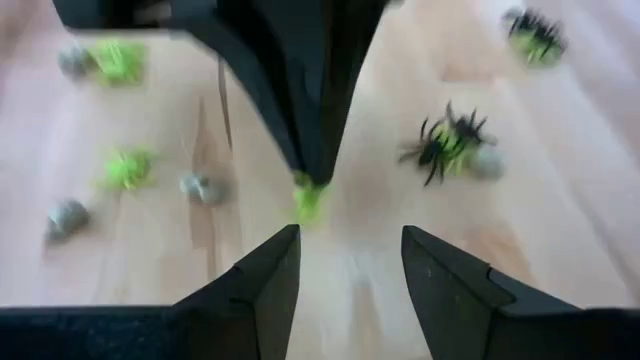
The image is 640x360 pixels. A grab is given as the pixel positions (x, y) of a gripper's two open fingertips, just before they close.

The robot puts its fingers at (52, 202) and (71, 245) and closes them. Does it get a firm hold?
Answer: Yes

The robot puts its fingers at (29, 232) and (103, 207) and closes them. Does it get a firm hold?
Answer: No

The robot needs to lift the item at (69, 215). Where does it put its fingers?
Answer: [[60, 198], [77, 240]]

